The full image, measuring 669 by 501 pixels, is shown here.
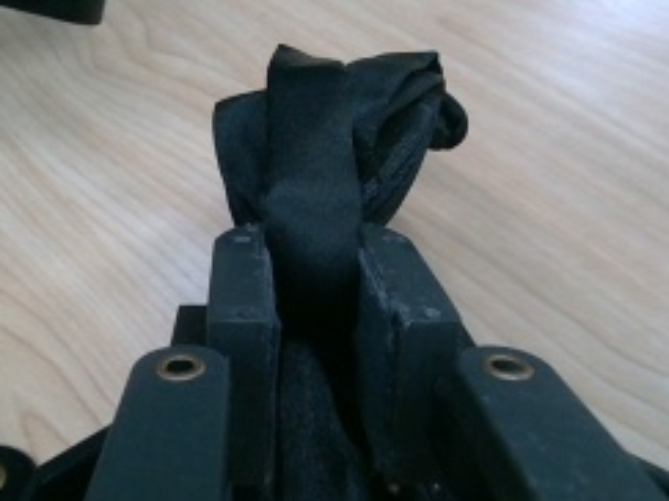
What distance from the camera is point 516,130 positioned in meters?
0.223

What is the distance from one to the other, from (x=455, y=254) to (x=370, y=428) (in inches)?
4.01

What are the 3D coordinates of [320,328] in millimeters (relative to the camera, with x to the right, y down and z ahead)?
(-3, 13, 102)

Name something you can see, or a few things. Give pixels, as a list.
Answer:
- bow tie (326, 144)

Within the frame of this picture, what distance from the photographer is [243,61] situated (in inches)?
9.62

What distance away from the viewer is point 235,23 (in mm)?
264

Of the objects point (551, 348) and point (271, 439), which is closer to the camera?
point (271, 439)

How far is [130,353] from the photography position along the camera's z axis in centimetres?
15.6

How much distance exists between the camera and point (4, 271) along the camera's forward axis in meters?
0.171

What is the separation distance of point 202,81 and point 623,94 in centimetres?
16.1

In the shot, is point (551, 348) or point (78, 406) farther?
point (551, 348)

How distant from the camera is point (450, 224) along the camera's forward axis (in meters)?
0.193

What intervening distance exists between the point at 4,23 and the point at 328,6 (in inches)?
5.97

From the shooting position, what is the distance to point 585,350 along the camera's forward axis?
0.167 meters

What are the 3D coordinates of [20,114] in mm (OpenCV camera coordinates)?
(-122, -53, 219)

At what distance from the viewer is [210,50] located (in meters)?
0.250

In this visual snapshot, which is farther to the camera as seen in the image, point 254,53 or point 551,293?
point 254,53

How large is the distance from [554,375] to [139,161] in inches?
6.59
